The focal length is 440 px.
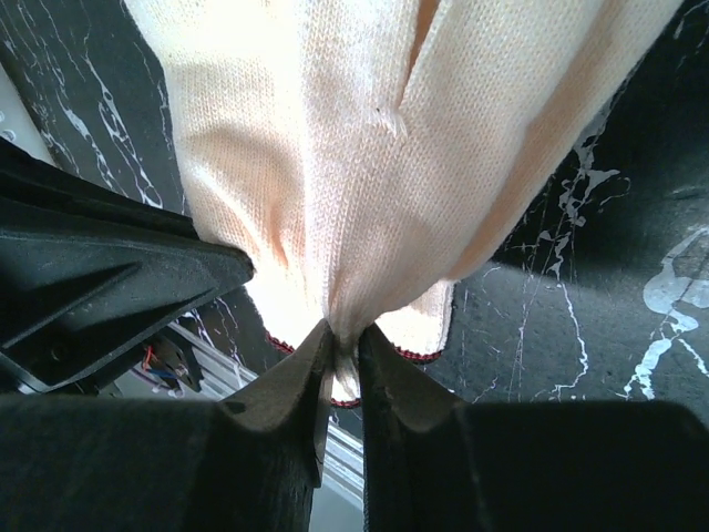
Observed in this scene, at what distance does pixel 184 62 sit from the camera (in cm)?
13.2

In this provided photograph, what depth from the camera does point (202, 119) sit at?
0.453 ft

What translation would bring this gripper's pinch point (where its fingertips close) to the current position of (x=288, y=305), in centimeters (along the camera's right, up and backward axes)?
(-2.3, 0.6, -1.7)

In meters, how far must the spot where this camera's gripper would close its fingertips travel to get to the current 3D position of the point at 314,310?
0.01

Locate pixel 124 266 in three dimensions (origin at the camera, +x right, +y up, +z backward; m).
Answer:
(-0.074, 0.001, -0.139)

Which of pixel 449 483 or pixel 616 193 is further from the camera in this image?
pixel 616 193

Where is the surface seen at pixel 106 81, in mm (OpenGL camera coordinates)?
(-139, 106, -240)

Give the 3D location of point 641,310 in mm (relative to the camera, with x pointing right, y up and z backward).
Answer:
(84, -12, -126)

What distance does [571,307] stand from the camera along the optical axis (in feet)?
0.46

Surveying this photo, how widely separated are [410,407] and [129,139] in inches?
10.14

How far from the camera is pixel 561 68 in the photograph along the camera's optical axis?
9.3 centimetres

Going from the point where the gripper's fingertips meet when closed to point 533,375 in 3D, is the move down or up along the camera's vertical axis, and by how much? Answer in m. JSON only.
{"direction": "down", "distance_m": 0.020}

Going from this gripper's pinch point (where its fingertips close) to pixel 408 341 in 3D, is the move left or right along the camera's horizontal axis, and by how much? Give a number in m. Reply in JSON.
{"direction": "right", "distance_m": 0.025}

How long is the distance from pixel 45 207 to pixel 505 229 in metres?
0.14

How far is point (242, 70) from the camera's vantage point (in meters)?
0.13

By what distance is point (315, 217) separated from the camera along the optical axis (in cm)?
12.4

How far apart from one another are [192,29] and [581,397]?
0.18 metres

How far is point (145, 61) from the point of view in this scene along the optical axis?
209 millimetres

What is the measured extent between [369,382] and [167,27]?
0.12 meters

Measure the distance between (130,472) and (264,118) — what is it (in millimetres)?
118

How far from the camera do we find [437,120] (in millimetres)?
100

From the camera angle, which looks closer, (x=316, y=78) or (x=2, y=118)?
(x=316, y=78)

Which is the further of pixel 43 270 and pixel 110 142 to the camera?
pixel 110 142

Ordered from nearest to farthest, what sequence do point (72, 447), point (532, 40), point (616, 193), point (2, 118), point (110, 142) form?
point (72, 447) < point (532, 40) < point (616, 193) < point (110, 142) < point (2, 118)

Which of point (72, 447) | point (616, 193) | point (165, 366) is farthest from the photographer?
point (165, 366)

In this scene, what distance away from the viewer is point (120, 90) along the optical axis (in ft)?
0.78
